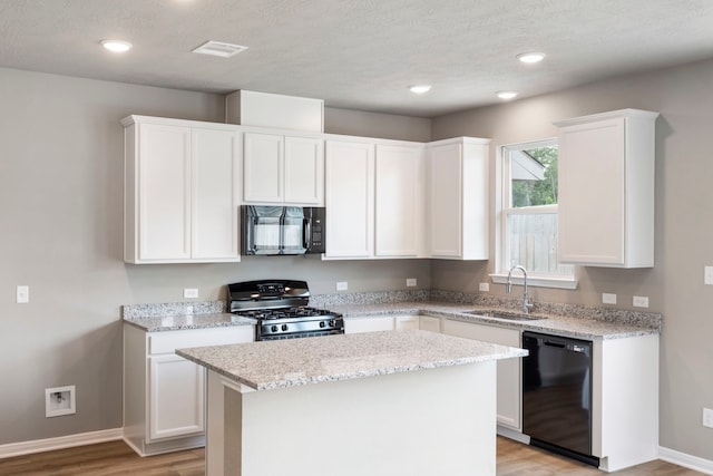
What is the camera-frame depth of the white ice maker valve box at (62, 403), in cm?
474.6
